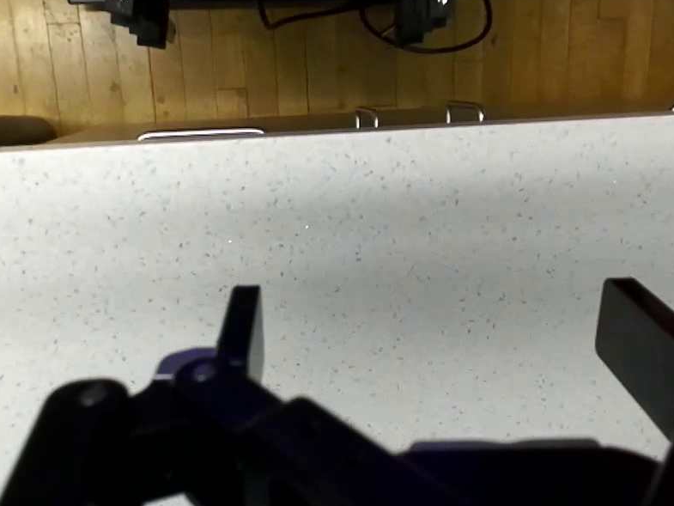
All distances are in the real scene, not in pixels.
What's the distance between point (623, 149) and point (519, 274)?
10.0 cm
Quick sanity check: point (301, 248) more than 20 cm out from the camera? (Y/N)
Y
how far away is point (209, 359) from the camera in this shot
11.6 cm
